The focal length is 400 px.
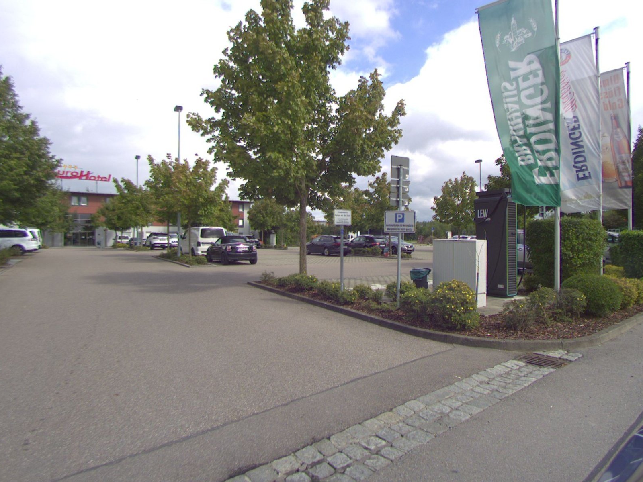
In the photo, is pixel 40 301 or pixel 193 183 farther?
pixel 193 183

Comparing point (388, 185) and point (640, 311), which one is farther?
point (388, 185)

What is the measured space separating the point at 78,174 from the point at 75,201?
424 cm

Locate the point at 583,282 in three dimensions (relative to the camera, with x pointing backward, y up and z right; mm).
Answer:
(-6993, -704, 4633)

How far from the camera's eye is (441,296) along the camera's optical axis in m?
6.05

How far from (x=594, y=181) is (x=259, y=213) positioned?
36.7m

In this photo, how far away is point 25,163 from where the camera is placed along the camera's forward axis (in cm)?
1736

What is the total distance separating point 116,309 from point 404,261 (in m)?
16.6

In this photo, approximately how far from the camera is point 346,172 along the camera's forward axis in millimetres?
11640

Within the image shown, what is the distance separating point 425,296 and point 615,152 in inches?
383

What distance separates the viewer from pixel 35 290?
10.2m

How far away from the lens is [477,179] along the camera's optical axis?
37.3 meters

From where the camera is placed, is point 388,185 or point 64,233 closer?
point 388,185

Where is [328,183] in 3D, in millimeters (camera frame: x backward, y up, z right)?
(-11248, 1559, 193)

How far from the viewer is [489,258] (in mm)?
9039

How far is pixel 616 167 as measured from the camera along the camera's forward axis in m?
12.0

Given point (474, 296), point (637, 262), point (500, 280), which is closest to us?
point (474, 296)

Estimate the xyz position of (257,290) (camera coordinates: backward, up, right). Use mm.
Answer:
(-10270, -1219, -1627)

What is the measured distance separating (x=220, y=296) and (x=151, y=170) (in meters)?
17.2

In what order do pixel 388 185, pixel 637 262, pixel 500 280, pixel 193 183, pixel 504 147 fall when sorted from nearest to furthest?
1. pixel 504 147
2. pixel 500 280
3. pixel 637 262
4. pixel 193 183
5. pixel 388 185

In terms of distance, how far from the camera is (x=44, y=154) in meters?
17.7

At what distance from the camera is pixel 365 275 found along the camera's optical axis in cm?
1432

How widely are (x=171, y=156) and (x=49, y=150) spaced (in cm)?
566
